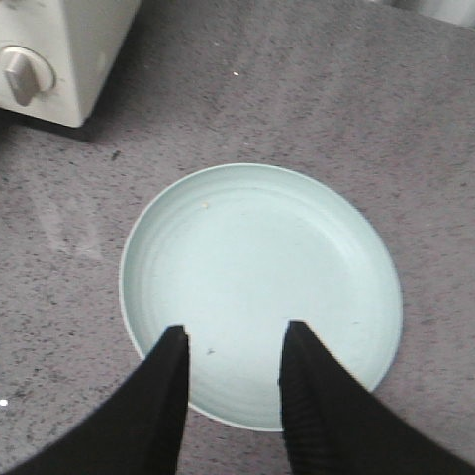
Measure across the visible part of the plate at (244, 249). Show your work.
Actual size ≈ 20.2 cm
Edges: (134, 346), (380, 238)
Size in the image = √((380 - 134)² + (346 - 238)²) = 269 px
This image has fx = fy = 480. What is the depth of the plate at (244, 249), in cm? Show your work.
Depth = focal length · actual size / size in the image = 480 · 20.2 / 269 = 36.0 cm
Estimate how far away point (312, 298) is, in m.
0.370
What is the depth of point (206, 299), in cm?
35.5
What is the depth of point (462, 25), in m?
0.597
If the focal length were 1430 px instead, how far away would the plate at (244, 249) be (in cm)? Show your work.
Depth = focal length · actual size / size in the image = 1430 · 20.2 / 269 = 107.4 cm
